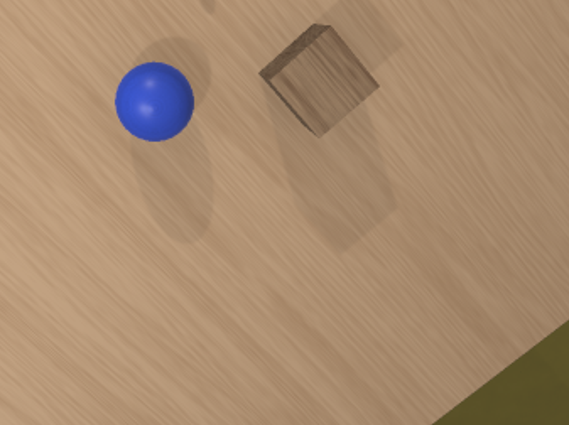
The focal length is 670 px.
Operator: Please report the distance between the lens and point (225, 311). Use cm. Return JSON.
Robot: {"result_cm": 42.5}
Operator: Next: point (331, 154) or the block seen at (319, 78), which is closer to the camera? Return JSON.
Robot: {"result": "block seen at (319, 78)"}
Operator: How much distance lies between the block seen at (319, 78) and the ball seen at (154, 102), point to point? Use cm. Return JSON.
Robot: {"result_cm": 8.6}
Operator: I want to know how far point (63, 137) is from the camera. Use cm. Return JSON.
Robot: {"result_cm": 37.5}
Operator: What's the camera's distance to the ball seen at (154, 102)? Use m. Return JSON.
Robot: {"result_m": 0.336}
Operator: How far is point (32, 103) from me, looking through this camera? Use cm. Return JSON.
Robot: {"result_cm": 36.6}
